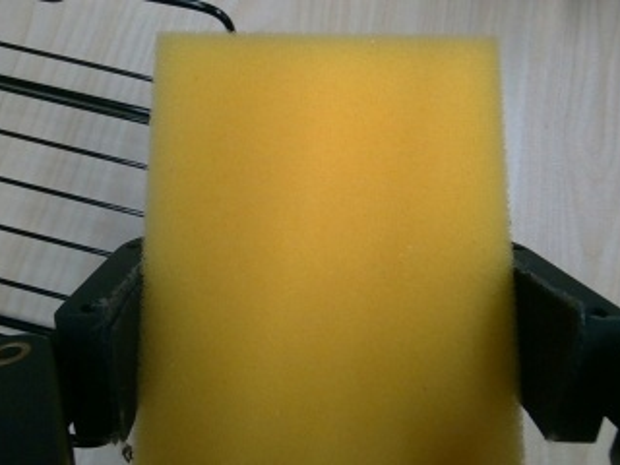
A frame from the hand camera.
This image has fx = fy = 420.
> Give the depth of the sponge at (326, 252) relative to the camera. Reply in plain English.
Somewhere near 7 centimeters.
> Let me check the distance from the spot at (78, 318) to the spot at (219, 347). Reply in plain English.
approx 2 centimeters
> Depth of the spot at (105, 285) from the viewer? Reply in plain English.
Looks like 7 centimeters.
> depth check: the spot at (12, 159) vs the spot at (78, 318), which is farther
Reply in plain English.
I think the spot at (12, 159).
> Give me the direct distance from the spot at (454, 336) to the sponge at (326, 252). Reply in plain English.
About 3 centimeters apart.
